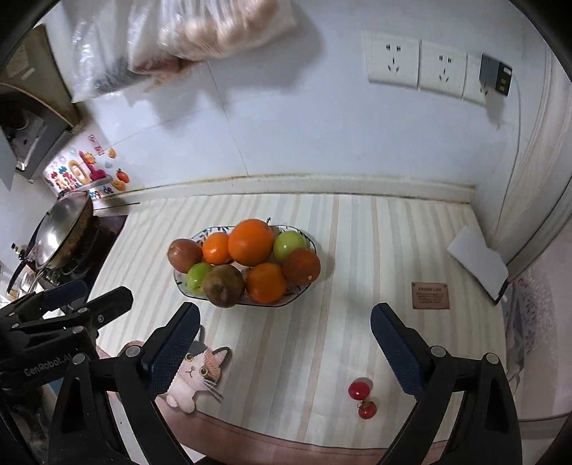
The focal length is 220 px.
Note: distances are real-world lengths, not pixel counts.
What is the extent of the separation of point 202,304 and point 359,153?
0.416m

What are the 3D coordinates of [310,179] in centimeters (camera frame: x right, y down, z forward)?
(5.5, -13.7, 46.1)

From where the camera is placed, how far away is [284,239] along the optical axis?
1.158 feet

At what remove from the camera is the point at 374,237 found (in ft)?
1.288

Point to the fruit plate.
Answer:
(307,246)

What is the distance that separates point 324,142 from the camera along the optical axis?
0.391 m

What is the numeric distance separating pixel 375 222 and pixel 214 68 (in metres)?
0.423

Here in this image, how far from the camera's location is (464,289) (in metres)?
0.291

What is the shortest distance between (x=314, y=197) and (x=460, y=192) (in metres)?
0.355

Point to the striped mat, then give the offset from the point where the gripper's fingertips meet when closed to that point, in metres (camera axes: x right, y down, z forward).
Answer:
(321, 339), offset (0.055, 0.108, 0.177)

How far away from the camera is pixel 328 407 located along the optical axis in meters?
0.243

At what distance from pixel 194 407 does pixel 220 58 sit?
580 millimetres

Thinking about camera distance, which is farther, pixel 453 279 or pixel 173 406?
pixel 453 279

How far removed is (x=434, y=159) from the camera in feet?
1.147

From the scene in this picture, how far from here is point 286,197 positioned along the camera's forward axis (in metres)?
0.494

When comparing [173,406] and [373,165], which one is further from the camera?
[373,165]

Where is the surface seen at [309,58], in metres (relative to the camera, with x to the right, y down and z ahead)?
(0.039, -0.288, 0.255)

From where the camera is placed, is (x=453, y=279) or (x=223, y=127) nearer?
(x=453, y=279)

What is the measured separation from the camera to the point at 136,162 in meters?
0.498
